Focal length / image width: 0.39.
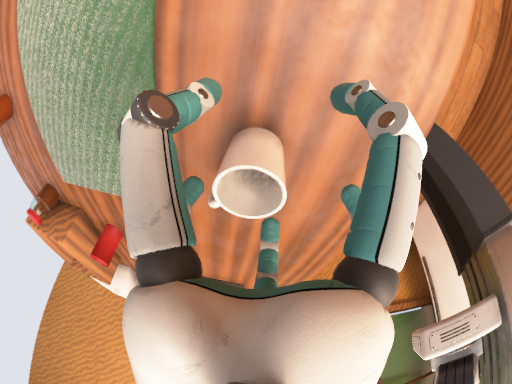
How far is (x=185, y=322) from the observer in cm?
3.1

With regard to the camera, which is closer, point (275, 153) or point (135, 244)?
point (135, 244)

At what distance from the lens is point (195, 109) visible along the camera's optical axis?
76mm

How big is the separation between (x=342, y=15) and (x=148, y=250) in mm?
252

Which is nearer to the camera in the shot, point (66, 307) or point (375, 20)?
point (375, 20)

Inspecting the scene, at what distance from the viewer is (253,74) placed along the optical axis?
200mm

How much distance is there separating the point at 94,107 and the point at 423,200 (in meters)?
2.10

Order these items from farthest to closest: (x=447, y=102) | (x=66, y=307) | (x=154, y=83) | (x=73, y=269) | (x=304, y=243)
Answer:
(x=73, y=269)
(x=66, y=307)
(x=447, y=102)
(x=304, y=243)
(x=154, y=83)

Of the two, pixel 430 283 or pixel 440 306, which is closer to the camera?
pixel 440 306

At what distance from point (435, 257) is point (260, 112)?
1.76m

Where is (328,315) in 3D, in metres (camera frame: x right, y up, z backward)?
(0.013, -0.022, -0.028)

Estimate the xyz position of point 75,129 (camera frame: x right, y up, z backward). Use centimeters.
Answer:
(-34.2, 11.9, -24.9)

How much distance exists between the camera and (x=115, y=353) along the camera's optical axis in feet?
2.44

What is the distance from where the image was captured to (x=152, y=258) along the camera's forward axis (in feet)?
0.13

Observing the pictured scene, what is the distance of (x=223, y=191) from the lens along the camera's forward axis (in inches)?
9.22

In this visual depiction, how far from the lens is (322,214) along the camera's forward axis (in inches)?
14.16

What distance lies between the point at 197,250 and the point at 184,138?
0.35m

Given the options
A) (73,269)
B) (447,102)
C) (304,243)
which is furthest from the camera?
(73,269)

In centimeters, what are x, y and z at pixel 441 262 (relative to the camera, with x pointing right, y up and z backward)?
(143.7, -54.6, -97.4)

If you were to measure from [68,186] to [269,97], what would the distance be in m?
0.59

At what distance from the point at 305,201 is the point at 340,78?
211mm

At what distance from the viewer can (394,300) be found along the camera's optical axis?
1260mm

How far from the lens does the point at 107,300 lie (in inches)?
38.96
